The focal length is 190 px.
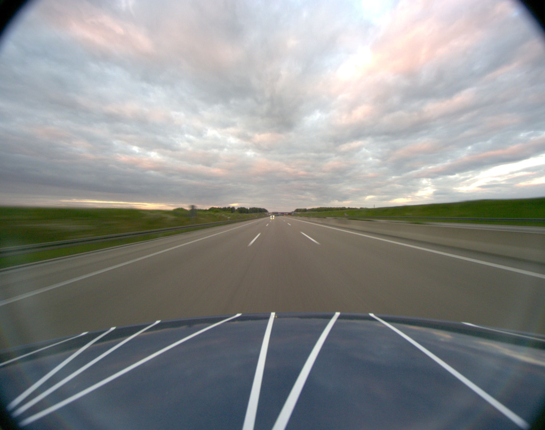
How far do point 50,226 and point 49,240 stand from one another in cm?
169

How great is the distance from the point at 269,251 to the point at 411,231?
24.8ft

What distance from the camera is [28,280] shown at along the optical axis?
18.3 feet

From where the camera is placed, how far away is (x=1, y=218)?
10.2 m

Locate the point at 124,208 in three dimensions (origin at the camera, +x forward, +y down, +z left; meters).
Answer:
(19.17, -0.88, 14.92)

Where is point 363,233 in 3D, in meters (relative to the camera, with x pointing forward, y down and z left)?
(14.49, 1.26, -6.76)

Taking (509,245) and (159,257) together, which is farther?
(159,257)

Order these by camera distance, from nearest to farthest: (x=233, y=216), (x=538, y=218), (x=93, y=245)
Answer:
(x=93, y=245), (x=538, y=218), (x=233, y=216)

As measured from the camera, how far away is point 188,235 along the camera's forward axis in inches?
681

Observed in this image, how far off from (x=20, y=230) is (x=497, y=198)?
50.7 meters

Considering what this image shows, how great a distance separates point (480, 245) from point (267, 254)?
7.58 m

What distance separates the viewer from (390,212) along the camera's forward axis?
50.4 metres

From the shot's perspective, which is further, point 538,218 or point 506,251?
point 538,218

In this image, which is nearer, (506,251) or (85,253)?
(506,251)

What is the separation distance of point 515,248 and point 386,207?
57.7m

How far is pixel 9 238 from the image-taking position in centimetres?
901

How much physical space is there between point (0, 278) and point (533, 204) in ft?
143

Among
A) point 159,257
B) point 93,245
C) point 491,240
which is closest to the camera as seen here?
point 491,240

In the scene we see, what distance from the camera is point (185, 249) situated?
392 inches

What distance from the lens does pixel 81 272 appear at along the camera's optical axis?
6.15 metres

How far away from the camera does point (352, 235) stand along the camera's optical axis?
13844 mm

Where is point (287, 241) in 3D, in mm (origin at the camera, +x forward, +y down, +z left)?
(11640, 1505, -839)

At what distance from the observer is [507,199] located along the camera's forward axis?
26.6 metres
